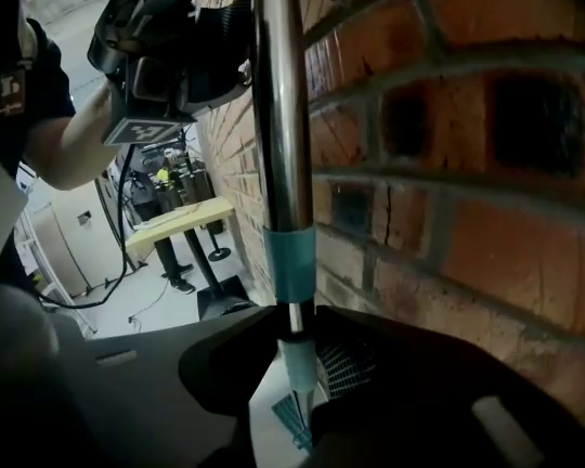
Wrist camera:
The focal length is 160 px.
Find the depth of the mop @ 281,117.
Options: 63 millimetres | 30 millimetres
63 millimetres
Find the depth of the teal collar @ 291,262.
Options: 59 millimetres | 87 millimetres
87 millimetres
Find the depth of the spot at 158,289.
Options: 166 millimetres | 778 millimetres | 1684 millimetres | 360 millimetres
1684 millimetres
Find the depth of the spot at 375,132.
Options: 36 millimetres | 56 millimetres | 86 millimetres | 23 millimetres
86 millimetres
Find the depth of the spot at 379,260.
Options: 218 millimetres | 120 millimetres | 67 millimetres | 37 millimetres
120 millimetres
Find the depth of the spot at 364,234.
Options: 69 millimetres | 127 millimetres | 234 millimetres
127 millimetres
